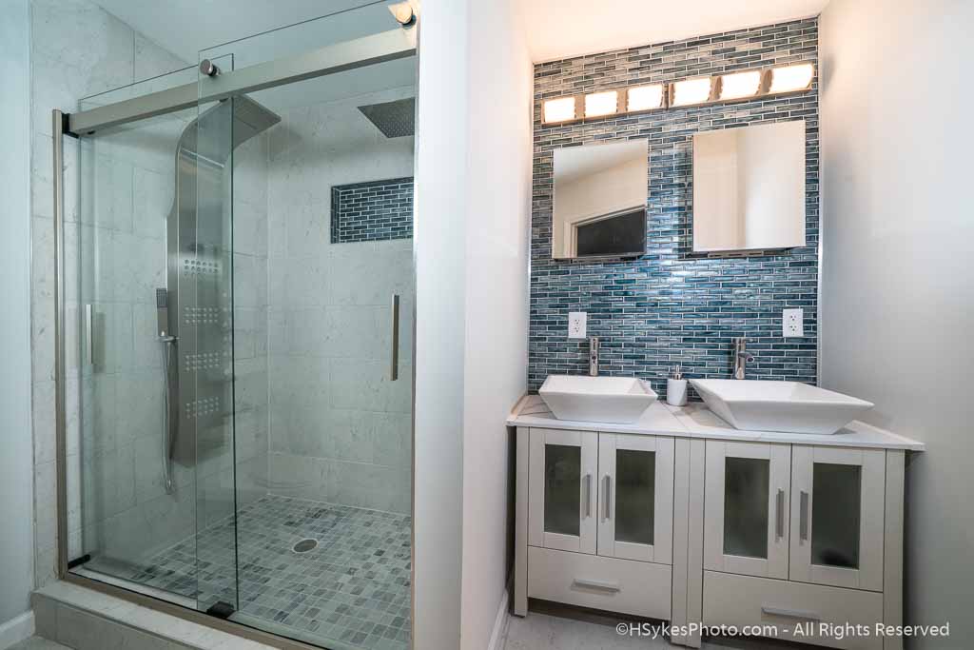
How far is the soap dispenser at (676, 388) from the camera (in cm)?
180.9
